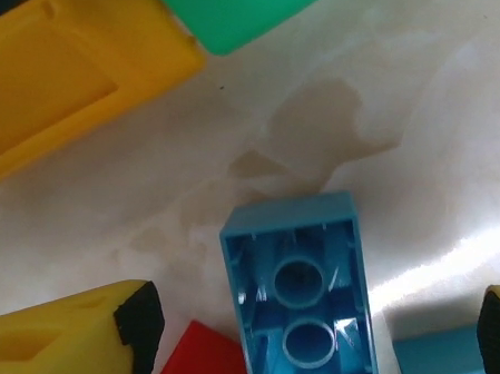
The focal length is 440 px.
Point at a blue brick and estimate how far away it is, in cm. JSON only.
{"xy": [292, 252], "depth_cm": 10.2}
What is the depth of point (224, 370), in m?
0.117
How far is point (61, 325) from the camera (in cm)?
7.0
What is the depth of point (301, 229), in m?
0.105
